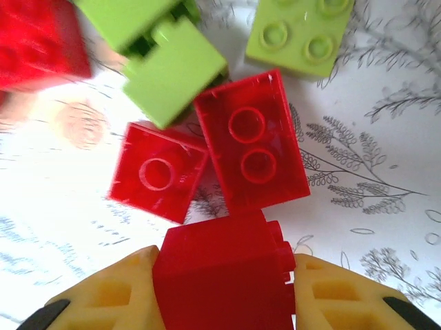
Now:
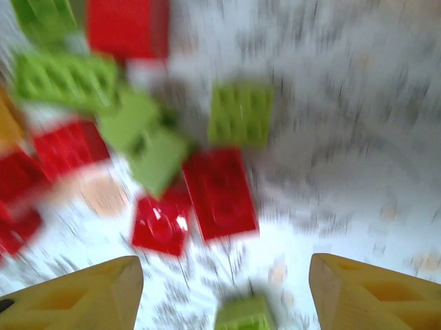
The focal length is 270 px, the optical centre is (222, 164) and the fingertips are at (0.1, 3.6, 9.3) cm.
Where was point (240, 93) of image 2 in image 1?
out of view
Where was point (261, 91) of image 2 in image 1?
out of view
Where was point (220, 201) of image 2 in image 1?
[252, 147]
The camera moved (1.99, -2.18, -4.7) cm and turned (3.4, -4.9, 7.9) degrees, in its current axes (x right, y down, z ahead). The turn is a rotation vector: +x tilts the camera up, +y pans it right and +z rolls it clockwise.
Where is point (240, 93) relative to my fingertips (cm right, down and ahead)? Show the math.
Match in image 1: out of view, so can't triangulate
Estimated depth ≈ 13.8 cm
Right of the camera = (x - centre x) · depth / focal length = (240 - 222) · 13.8 / 270 = 0.9 cm
Down from the camera = (y - centre y) · depth / focal length = (93 - 164) · 13.8 / 270 = -3.6 cm
From the fingertips = (right, down, depth) - fingertips = (0.9, -3.6, 13.8) - (0.1, 3.6, 9.3) = (0.8, -7.2, 4.5) cm
Between the fingers? no
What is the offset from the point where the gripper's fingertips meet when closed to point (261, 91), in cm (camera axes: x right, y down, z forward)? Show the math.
Match in image 1: out of view, so can't triangulate
Estimated depth ≈ 13.6 cm
Right of the camera = (x - centre x) · depth / focal length = (261 - 222) · 13.6 / 270 = 2.0 cm
Down from the camera = (y - centre y) · depth / focal length = (91 - 164) · 13.6 / 270 = -3.7 cm
From the fingertips = (right, down, depth) - fingertips = (2.0, -3.7, 13.6) - (0.1, 3.6, 9.3) = (1.9, -7.3, 4.3) cm
Between the fingers? no
